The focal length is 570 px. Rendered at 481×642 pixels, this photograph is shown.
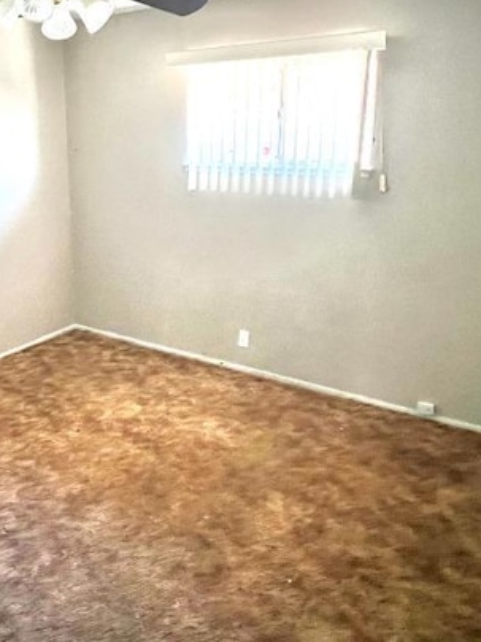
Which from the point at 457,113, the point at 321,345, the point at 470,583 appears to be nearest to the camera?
the point at 470,583

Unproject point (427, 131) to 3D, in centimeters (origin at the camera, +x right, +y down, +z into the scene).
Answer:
(92, -97, 298)

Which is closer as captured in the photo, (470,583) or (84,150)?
(470,583)

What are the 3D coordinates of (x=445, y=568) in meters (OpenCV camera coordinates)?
(0.72, 0.88, 2.29)

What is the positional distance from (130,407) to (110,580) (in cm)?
133

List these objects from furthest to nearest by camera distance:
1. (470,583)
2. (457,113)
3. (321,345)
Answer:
(321,345)
(457,113)
(470,583)

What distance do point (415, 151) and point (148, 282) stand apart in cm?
195

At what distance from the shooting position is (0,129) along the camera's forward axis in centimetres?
352

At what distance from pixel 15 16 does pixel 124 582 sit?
6.32ft

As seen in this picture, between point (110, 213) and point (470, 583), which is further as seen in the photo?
point (110, 213)

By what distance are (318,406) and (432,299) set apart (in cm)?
87

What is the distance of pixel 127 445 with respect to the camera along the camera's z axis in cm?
292

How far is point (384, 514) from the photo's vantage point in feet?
8.38

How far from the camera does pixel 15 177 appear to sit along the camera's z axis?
3.69 metres

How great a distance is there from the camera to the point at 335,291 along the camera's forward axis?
3427 millimetres

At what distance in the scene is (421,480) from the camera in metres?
2.80

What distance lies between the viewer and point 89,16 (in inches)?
70.9

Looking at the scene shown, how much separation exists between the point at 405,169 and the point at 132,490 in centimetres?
210

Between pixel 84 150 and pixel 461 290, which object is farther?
pixel 84 150

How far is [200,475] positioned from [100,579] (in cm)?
75

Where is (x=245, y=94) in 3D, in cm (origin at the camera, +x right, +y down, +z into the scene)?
(1, -136, 334)

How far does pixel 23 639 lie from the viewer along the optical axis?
70.8 inches

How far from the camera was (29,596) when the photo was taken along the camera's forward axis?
6.43 feet
